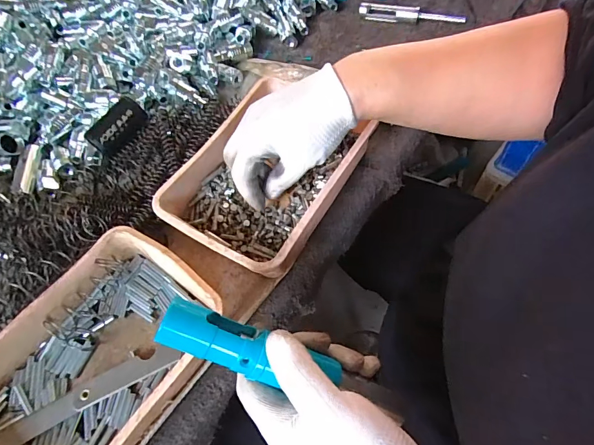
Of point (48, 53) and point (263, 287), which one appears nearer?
point (263, 287)

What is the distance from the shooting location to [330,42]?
481 millimetres

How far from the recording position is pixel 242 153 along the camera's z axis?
0.308 meters

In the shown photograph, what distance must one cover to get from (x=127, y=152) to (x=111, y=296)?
154mm

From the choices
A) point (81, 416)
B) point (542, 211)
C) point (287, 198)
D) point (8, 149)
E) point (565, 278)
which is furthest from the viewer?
point (8, 149)

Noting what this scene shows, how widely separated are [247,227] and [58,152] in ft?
0.814

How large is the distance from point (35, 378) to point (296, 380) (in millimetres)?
235

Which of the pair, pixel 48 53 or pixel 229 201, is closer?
pixel 229 201

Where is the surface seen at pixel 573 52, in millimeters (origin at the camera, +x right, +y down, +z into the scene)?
(204, -125, 279)

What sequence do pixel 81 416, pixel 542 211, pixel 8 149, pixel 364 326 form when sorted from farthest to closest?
pixel 364 326, pixel 8 149, pixel 81 416, pixel 542 211

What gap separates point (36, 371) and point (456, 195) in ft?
1.741

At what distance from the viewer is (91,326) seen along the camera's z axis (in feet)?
1.065

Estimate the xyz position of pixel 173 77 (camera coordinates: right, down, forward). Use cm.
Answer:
(-14.1, -16.5, 43.0)

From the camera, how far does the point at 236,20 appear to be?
0.483 meters

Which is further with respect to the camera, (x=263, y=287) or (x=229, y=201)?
(x=229, y=201)

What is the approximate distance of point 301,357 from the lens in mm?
216

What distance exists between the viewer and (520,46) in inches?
11.66

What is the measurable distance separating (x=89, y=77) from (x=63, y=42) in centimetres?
9.9

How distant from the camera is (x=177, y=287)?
1.073ft

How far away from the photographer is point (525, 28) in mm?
300

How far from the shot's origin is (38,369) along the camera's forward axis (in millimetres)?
308

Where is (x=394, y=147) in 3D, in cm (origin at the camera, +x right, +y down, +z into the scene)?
(10.1, -7.8, 39.0)

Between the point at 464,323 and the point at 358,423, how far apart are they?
0.095 m
